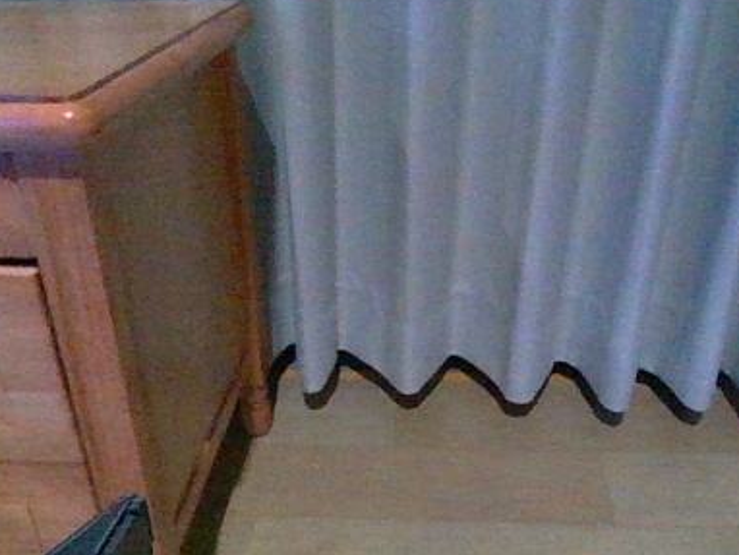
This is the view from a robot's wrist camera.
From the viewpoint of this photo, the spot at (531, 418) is 100 cm away.
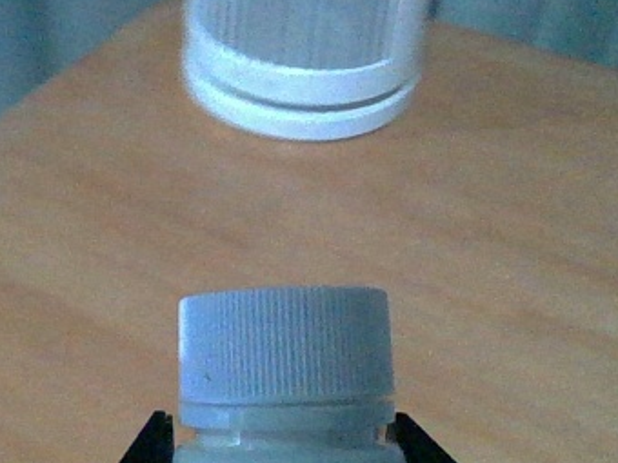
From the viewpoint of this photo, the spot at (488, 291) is 30 cm away.
